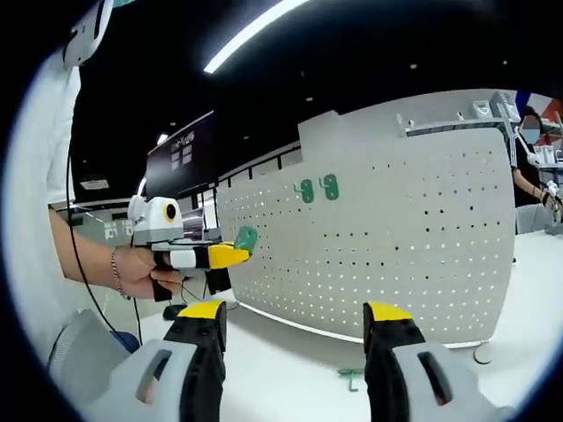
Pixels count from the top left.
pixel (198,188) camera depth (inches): 29
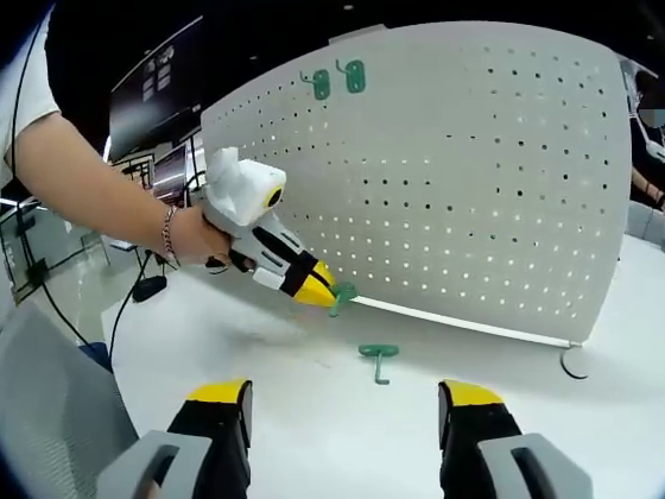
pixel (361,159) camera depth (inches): 12
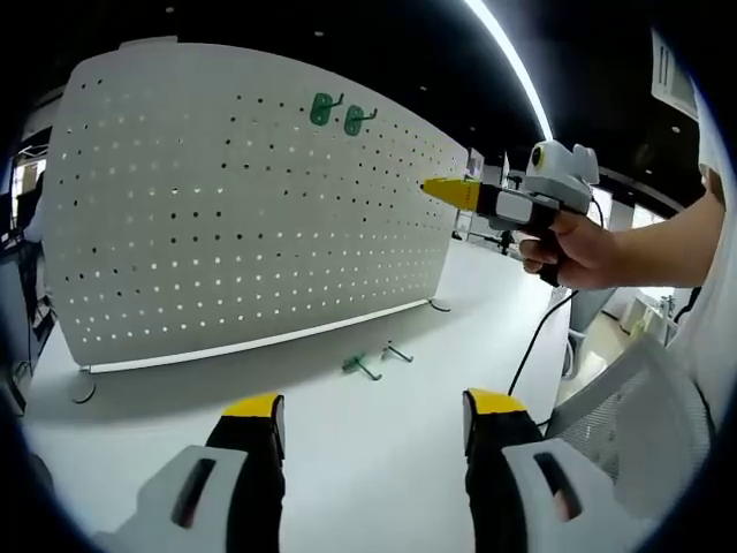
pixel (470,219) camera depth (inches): 167
